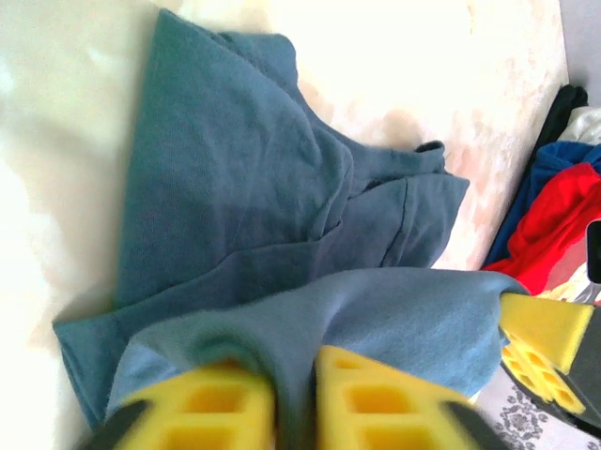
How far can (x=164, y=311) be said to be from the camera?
14.1 centimetres

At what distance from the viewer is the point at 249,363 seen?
7.2 centimetres

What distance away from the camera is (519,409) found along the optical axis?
709 mm

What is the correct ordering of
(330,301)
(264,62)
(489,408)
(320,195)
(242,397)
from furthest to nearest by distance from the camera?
1. (489,408)
2. (320,195)
3. (264,62)
4. (330,301)
5. (242,397)

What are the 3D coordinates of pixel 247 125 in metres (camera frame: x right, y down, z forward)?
(-0.018, -0.039, 0.139)

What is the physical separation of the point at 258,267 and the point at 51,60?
0.105 meters

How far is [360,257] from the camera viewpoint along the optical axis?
0.697 ft

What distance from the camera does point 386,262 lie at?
23.0 cm

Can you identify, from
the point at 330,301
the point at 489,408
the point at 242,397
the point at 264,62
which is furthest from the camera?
the point at 489,408

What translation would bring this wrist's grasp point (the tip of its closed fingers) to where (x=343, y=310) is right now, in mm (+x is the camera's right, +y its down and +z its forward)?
(15, -8, 23)

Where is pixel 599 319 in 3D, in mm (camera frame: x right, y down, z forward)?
(143, 43, 171)

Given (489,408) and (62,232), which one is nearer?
(62,232)

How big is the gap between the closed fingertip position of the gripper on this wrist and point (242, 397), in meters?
0.029

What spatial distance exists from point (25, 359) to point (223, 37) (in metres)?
0.128

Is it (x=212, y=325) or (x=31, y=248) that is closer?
(x=212, y=325)

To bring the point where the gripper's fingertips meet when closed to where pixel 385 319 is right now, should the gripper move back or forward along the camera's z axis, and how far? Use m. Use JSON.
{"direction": "forward", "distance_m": 0.033}

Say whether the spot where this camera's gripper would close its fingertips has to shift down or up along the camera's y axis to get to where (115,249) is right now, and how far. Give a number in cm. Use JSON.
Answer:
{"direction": "up", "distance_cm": 2.7}

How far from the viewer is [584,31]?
371mm

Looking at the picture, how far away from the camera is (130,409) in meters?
0.061

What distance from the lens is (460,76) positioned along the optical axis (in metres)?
0.261

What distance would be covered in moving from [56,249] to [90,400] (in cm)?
5.8

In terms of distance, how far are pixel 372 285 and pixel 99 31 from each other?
0.119 metres

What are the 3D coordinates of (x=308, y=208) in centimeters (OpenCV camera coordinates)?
(0.7, -0.9, 17.4)

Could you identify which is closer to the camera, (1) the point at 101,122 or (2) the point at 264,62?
(1) the point at 101,122

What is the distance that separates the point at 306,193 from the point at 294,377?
11.2cm

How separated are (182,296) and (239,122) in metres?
0.071

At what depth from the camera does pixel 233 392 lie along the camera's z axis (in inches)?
2.75
